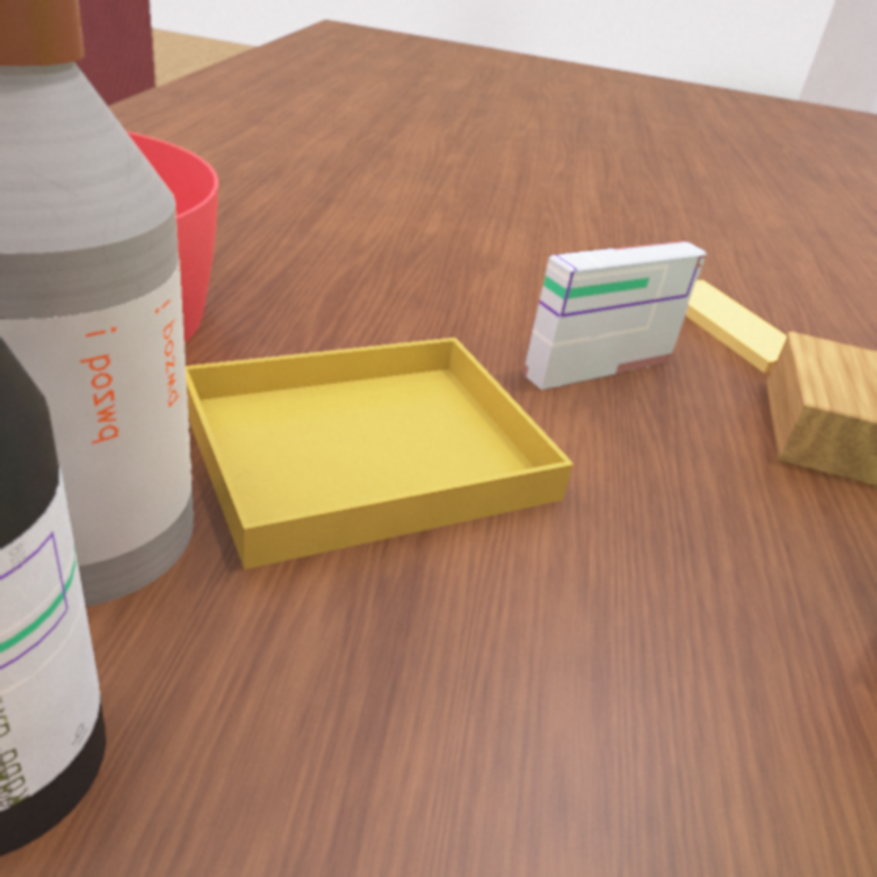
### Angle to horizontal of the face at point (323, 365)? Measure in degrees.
Roughly 90°

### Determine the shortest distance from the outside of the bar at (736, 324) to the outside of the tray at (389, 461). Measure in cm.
Roughly 15 cm

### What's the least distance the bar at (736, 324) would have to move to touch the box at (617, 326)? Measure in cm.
Roughly 4 cm

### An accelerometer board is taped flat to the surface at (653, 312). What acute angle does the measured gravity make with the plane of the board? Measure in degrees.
Roughly 0°

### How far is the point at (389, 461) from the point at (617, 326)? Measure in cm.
Roughly 12 cm

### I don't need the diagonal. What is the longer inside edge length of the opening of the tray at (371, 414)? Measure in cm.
Roughly 11 cm

